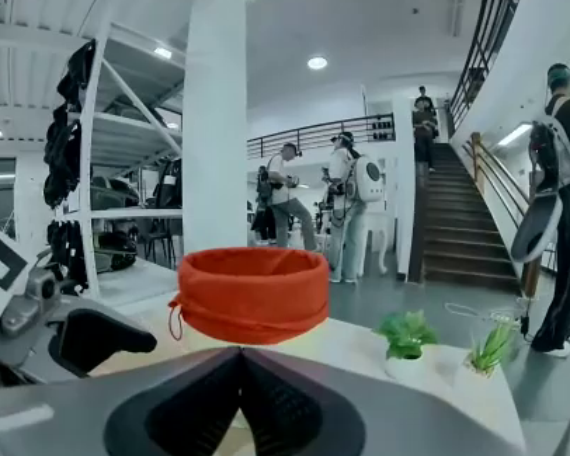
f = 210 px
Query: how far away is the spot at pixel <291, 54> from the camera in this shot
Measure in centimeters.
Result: Around 502.2 centimeters.
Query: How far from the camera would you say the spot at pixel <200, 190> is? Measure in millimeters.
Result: Around 899 millimeters.
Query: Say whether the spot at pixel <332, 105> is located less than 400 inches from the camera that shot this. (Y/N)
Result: Y.
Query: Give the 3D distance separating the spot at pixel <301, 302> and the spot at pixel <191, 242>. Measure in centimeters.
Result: Around 87.2 centimeters.
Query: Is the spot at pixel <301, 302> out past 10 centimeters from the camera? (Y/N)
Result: Y.
